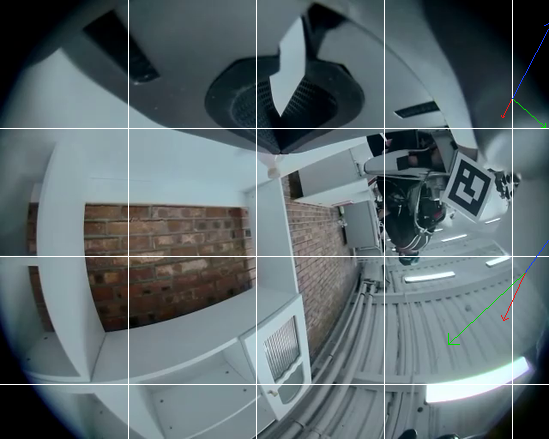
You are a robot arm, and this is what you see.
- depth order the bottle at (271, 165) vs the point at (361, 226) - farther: The point at (361, 226)
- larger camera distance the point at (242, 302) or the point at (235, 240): The point at (235, 240)
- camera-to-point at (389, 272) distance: 115 inches
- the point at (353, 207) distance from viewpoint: 81 inches
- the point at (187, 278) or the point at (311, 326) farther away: The point at (311, 326)
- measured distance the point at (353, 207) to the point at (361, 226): 14 inches
